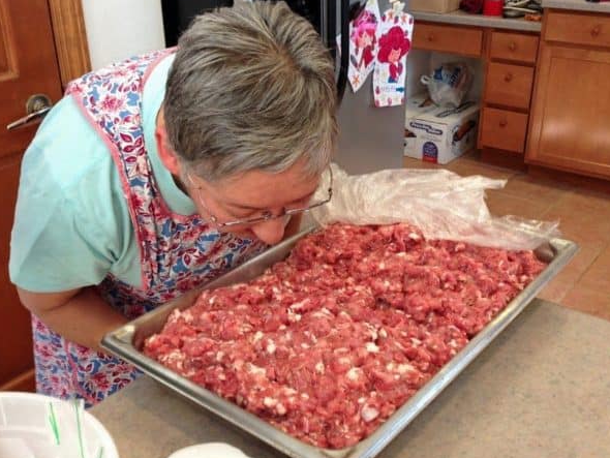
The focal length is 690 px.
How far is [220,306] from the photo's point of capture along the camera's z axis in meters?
1.08

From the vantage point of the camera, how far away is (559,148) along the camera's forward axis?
3553 millimetres

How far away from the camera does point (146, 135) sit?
1.06m

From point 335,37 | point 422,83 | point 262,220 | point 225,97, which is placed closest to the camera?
point 225,97

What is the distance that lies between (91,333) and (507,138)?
308 centimetres

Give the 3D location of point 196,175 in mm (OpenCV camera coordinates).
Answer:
(-143, -71, 924)

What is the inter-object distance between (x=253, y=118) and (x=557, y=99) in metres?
2.99

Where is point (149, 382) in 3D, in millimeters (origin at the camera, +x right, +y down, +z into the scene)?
(-222, 219, 1005)

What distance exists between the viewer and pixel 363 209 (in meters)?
1.36

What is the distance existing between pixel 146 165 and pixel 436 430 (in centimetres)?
57

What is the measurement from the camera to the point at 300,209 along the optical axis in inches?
40.3

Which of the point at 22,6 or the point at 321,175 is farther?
the point at 22,6

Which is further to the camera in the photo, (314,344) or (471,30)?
(471,30)

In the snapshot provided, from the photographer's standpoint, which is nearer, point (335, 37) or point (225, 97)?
point (225, 97)

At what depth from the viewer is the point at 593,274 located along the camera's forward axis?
2.86 meters

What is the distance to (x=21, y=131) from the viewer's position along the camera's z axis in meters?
1.90

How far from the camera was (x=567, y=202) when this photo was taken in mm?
3505

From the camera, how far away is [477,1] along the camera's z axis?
3.73 metres

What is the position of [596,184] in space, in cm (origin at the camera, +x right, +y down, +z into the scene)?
(155, -24, 364)

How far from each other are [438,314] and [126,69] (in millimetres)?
643

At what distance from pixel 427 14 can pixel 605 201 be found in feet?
4.50

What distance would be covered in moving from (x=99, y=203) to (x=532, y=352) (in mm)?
682

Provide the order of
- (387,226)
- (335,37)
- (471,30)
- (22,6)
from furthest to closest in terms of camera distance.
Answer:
(471,30) > (335,37) > (22,6) > (387,226)
